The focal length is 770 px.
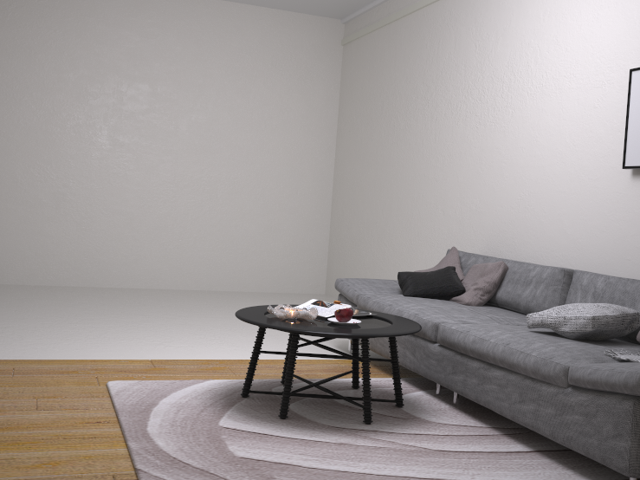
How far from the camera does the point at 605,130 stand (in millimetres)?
4648

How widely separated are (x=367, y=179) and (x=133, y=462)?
5482mm

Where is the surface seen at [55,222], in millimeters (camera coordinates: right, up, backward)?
(-2735, 185, -7947)

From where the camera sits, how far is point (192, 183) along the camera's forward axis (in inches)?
331

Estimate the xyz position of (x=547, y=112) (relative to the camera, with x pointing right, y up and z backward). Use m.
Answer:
(1.55, 0.87, -5.19)

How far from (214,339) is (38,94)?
3767 millimetres

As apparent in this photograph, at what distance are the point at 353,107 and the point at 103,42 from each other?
276 centimetres

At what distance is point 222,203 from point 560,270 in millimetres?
4812

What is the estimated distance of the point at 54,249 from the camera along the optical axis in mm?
7966

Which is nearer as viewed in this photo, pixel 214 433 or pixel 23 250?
pixel 214 433

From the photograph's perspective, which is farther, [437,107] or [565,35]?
[437,107]

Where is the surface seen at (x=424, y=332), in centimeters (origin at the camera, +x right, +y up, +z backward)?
(58, -51, -424)

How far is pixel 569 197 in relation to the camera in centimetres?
494

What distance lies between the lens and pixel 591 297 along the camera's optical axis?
13.7 ft

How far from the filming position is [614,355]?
10.8 ft

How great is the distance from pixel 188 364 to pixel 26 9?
16.0 ft

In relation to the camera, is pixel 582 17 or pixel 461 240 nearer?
pixel 582 17

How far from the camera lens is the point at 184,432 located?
326cm

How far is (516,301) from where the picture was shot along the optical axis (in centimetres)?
474

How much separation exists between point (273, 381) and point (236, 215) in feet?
14.7

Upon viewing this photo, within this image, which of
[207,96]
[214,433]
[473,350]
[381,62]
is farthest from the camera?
[207,96]

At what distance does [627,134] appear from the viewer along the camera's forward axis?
4382 mm

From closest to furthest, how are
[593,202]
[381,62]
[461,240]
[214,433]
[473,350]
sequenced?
[214,433] → [473,350] → [593,202] → [461,240] → [381,62]
